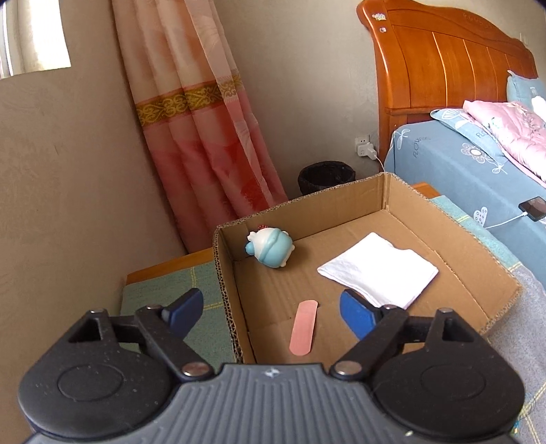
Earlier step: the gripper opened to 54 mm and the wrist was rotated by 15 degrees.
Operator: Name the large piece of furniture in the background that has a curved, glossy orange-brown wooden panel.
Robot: It is a bed with a wooden headboard.
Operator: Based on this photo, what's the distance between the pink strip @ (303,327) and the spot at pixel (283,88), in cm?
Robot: 101
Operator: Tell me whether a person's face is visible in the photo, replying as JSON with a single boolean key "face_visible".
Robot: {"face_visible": false}
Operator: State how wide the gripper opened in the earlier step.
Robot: The gripper opened to 54 mm.
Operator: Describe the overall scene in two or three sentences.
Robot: A black two-fingered gripper reaches toward an open brown box holding a folded white cloth, a small pink strip and a small blue and white object. Behind the box are a black bin, a reddish-pink curtain and a plain light wall. A bed with a wooden headboard and blue and pink bedding stands at the upper right.
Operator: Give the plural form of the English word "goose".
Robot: Geese
